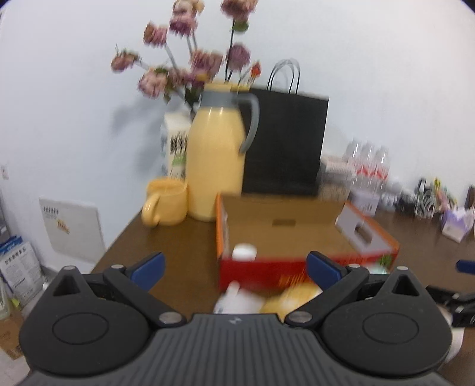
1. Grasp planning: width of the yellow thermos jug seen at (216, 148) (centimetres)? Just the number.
13.3
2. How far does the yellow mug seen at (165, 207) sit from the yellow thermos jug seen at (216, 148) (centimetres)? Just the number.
16.8
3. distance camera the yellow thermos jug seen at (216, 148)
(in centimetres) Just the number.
46.1
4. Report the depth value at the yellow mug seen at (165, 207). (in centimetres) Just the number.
46.4
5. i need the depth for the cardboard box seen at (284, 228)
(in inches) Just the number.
20.2
